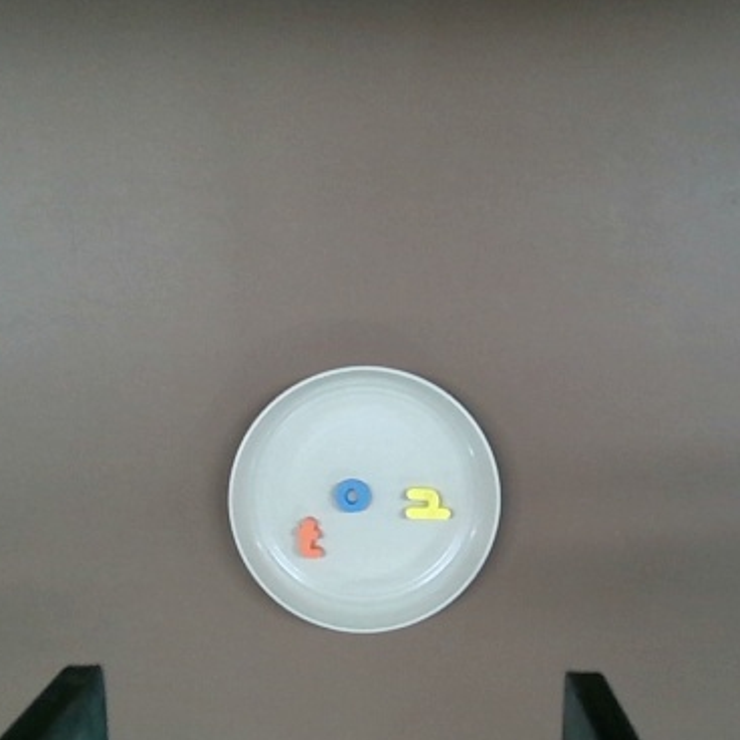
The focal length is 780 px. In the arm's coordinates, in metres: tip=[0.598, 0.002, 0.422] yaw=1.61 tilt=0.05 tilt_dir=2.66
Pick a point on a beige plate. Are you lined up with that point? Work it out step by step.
Beige plate: pixel (366, 433)
Spot straight below the gripper: (360, 443)
Gap right in the image ~ 0.005 m
Gap up in the image ~ 0.007 m
Image right, in the arm's axes = (cos(yaw), sin(yaw)) = (cos(1.61), sin(1.61)) = (-0.039, 0.999)
Image up, in the arm's axes = (-sin(yaw), cos(yaw)) = (-0.999, -0.039)
Move = gap right * image right + gap up * image up = 0.005 * (-0.039, 0.999) + 0.007 * (-0.999, -0.039) = (-0.007, 0.005) m
Goal = tip + move = (0.598, 0.002) + (-0.007, 0.005) = (0.591, 0.007) m
Length of the move = sqrt((-0.007)**2 + 0.005**2) = 0.009 m
Lined up (within 0.02 m)? 0.009 < 0.02, so yes
